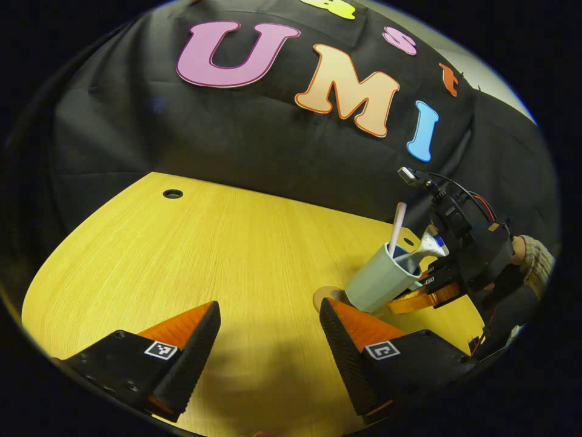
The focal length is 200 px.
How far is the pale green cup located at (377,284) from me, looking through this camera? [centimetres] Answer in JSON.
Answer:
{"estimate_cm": 24.1}
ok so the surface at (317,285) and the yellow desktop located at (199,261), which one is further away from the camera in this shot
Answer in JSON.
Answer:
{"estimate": "surface at (317,285)"}
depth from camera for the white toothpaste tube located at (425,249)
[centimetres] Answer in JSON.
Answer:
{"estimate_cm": 21.5}
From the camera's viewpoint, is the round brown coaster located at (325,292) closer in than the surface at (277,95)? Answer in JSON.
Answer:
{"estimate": true}
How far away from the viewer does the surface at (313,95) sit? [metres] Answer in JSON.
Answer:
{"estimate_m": 0.437}
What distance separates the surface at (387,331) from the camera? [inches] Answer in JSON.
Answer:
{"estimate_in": 3.6}
